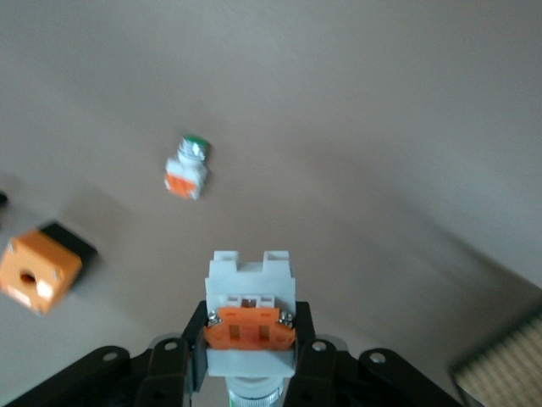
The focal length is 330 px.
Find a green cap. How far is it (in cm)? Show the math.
Location: (188, 167)
Edge pixels: (178, 195), (197, 137)
Size in pixels = √((197 − 178)² + (195 − 137)²) = 61 px
Actual size ≈ 6.7 cm
Distance = focal length × actual size ÷ size in pixels = 330 × 6.7 ÷ 61 = 36.2 cm
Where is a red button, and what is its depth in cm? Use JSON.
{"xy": [250, 288], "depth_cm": 13.3}
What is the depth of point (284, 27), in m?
0.321
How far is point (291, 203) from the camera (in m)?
0.381
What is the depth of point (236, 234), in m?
0.403
